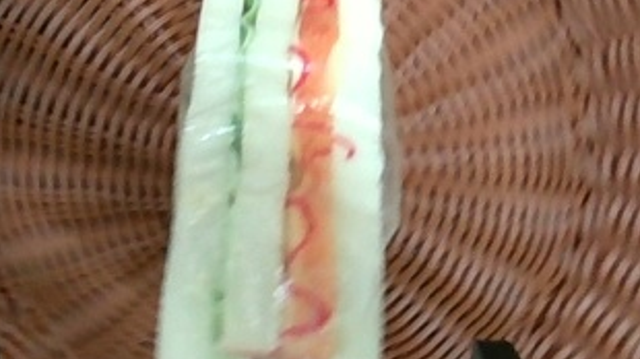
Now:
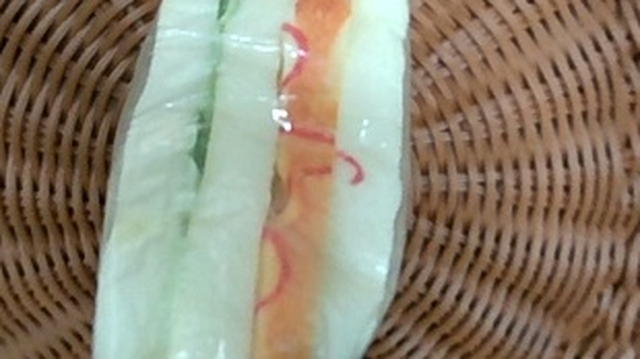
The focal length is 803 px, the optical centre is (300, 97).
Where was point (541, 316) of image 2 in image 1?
[514, 271]
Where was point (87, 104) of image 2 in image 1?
[127, 112]
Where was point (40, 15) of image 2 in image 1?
[85, 41]
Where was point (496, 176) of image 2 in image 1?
[467, 154]
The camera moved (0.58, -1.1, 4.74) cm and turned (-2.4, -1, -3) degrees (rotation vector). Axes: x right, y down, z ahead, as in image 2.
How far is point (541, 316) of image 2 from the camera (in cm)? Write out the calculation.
Match in image 1: (514, 271)
Lens distortion: small
Without the rotation = (514, 271) rotated by (2.4, 1, 3) degrees = (519, 248)
Parallax in y = 248 - 316 = -68 px
Pixels from centre = 248 - 97 = 151 px
Depth = (focal length · move down - pixels from centre · move ahead) / parallax = (803 · (-1.1) - 151 · 4.74) / (-68) = (-883.3 - 715.74) / (-68) = -1599.04 / (-68) = 23.5 cm
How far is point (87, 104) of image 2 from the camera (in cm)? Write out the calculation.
Match in image 1: (127, 112)
Lens distortion: small
Without the rotation = (127, 112) rotated by (2.4, 1, 3) degrees = (142, 70)
Parallax in x = 142 - 87 = 55 px
Pixels from centre = 142 - 300 = -158 px
Depth = (focal length · move right - pixels from centre · move ahead) / parallax = (803 · 0.58 - (-158) · 4.74) / 55 = (465.74 - (-748.92)) / 55 = 1214.66 / 55 = 22.1 cm
